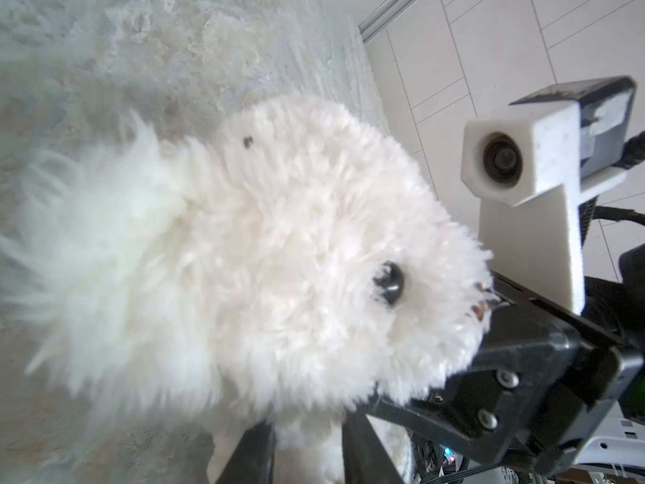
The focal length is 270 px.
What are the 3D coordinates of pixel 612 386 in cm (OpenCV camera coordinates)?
(10.6, 4.9, 10.2)

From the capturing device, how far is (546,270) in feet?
0.417

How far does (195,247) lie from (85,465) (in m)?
0.143

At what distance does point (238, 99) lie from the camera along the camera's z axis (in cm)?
27.4

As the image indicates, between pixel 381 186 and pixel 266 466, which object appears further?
pixel 381 186

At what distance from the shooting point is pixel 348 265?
7.5 cm

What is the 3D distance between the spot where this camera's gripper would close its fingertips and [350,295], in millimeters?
46

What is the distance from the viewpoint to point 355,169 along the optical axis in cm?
8.1

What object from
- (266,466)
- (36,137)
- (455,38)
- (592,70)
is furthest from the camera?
(455,38)

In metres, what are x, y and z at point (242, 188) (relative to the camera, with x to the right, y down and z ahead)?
(-0.020, -0.012, 0.066)

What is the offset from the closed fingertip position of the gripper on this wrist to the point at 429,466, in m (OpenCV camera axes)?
(0.148, 0.225, 0.264)

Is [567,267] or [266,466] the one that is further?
[567,267]

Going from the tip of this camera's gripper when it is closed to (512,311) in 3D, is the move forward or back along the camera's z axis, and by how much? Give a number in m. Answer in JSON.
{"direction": "forward", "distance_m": 0.021}

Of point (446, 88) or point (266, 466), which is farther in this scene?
point (446, 88)

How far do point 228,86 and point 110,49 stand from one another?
0.326 feet

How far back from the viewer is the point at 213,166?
66 millimetres

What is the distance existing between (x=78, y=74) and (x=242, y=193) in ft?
0.607

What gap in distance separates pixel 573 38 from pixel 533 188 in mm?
664

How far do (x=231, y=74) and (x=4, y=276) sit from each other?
0.786 ft

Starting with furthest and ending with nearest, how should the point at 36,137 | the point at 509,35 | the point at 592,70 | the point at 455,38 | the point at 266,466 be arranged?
the point at 455,38 > the point at 509,35 > the point at 592,70 > the point at 36,137 > the point at 266,466

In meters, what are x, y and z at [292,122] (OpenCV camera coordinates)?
(-0.009, -0.033, 0.081)

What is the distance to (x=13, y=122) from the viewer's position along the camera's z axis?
0.134 metres

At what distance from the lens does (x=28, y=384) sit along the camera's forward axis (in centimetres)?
11.1

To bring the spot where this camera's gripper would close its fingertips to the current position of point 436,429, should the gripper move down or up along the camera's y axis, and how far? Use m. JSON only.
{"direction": "down", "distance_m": 0.018}

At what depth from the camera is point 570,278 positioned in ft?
0.395

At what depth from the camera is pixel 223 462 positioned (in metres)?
0.084
